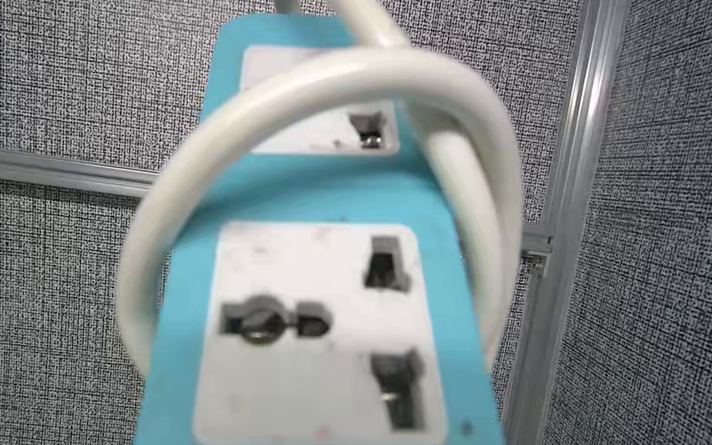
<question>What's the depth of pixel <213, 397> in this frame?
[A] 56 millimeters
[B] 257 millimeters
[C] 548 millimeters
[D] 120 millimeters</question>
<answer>A</answer>
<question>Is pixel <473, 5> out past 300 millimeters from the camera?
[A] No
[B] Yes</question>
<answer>B</answer>
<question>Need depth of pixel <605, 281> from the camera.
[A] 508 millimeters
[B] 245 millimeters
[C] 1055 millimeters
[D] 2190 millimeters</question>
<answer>A</answer>
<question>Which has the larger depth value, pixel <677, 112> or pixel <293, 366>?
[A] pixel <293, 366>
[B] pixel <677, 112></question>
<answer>B</answer>
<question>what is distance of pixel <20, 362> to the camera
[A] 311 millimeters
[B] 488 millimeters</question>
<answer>B</answer>
